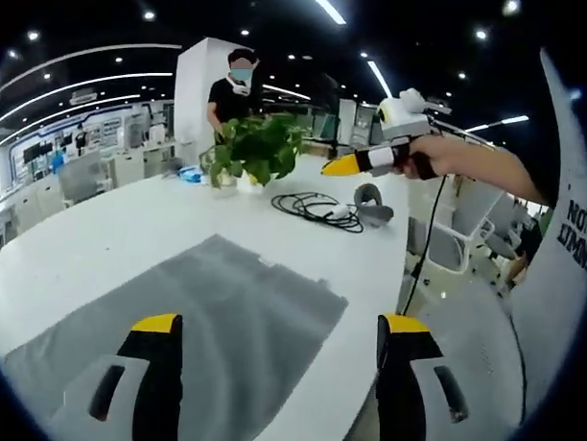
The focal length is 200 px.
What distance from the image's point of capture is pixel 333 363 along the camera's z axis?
0.222 metres

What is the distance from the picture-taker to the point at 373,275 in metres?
0.402

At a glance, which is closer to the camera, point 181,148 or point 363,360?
point 363,360

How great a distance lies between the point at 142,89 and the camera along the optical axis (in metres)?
3.657

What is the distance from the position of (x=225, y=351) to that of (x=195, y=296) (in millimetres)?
117

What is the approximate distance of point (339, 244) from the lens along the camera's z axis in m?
0.498

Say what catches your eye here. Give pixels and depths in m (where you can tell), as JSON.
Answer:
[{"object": "grey towel", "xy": [220, 313], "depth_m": 0.276}, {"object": "person", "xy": [233, 92], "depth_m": 1.391}, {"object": "white table", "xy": [104, 235]}]

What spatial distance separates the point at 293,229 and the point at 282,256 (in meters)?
0.127

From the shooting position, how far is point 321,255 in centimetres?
45.1

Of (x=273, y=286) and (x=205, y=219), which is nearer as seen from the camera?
(x=273, y=286)

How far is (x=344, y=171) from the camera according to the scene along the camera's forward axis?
26.0 centimetres

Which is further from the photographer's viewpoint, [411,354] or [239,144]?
[239,144]

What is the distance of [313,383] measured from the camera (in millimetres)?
193

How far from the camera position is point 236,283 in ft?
1.117

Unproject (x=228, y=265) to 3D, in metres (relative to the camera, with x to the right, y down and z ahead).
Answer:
(-0.128, 0.089, 0.383)

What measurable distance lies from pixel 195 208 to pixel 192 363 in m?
0.507

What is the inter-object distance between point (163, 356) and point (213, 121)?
5.418 feet

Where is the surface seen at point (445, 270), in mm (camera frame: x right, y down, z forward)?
(861, 273, 885)
